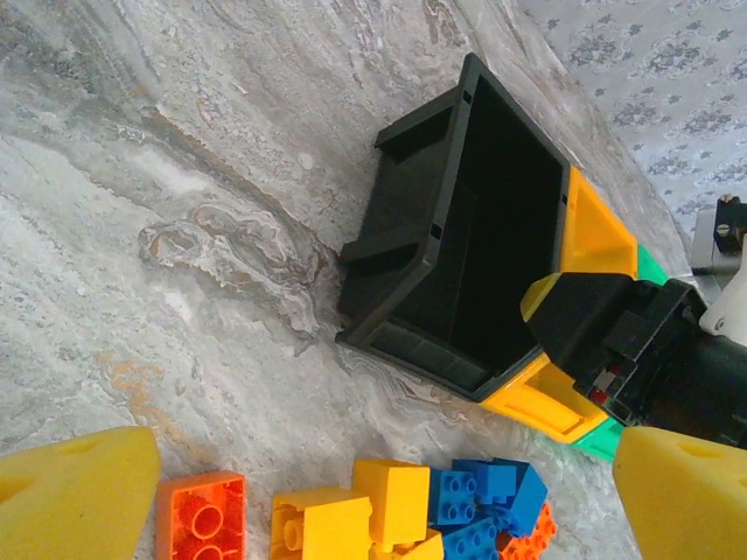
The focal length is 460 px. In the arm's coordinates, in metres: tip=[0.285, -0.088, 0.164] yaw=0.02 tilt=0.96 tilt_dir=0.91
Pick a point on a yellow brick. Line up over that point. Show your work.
Yellow brick: at (320, 524)
Where the gripper would land: (160, 422)
Offset right in the picture ≈ 0.067 m
Offset up in the picture ≈ -0.047 m
Picture right, in the arm's axes = (cos(yaw), sin(yaw)) = (cos(0.02), sin(0.02)) = (1.000, 0.020)
Picture up, in the arm's axes = (-sin(yaw), cos(yaw)) = (-0.020, 1.000)
Move = offset right × picture right + offset up × picture up = 0.067 × (1.000, 0.020) + (-0.047) × (-0.020, 1.000) = (0.068, -0.046) m
Target = tip + move = (0.285, -0.088) + (0.068, -0.046) = (0.353, -0.134) m
Length of the move = √(0.068² + (-0.046)²) = 0.082 m
Lined up before the move (within 0.02 m)? 0.082 ≥ 0.02, so no
